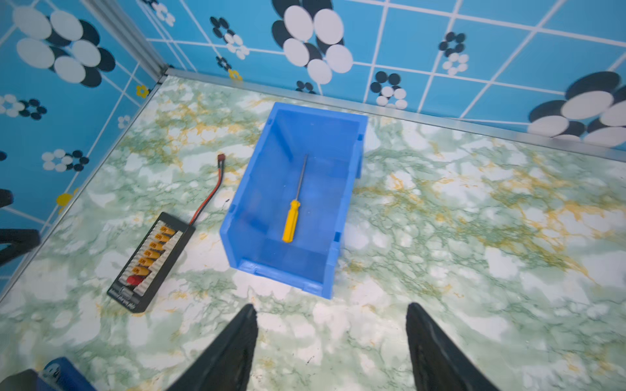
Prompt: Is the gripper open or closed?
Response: The gripper is open.

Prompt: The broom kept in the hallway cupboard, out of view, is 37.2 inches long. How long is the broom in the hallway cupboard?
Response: The broom is 37.2 inches long.

Prompt: How far is the blue bin seen at (243,209) away from the screwdriver seen at (293,213)? Report lengths in inches. Roughly is fine.
Response: 4 inches.

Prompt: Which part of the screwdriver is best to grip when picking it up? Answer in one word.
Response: Handle

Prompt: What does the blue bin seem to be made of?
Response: The blue bin seems to be made of plastic.

